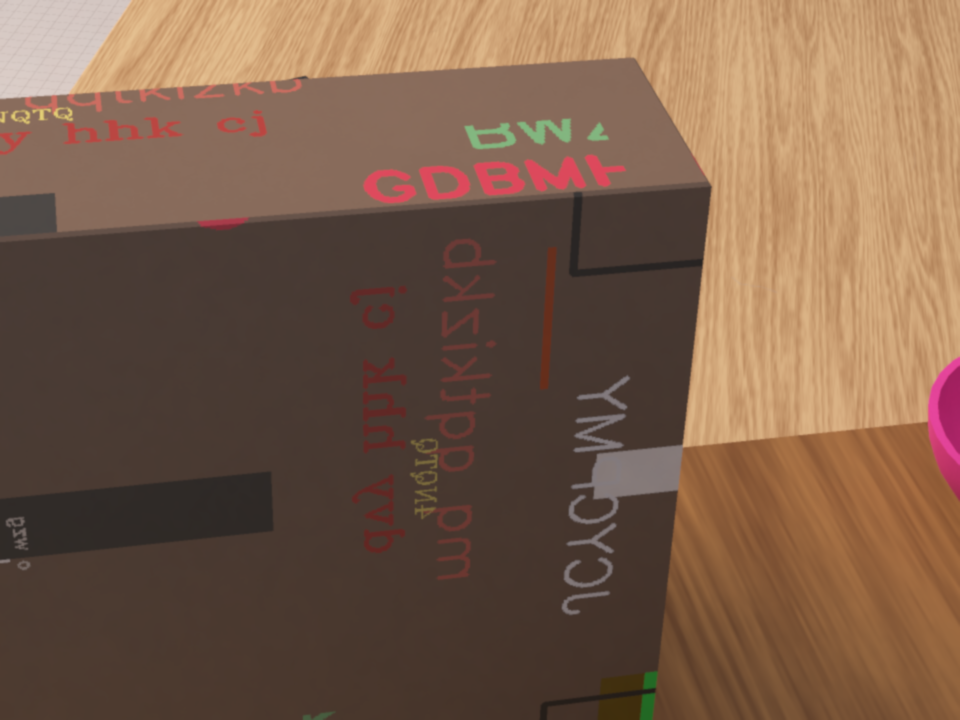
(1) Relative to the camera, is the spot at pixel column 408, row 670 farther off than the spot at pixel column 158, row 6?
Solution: No
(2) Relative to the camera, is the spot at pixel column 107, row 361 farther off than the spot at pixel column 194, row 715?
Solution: No
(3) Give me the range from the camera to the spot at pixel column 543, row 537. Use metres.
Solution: 0.456
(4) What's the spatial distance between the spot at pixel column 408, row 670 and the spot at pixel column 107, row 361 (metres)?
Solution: 0.117
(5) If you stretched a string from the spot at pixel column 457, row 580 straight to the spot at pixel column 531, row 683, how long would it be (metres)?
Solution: 0.041
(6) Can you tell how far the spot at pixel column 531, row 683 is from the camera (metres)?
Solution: 0.482
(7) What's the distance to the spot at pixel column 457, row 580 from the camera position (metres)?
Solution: 0.458
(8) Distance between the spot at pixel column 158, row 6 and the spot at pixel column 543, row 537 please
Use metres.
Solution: 0.564
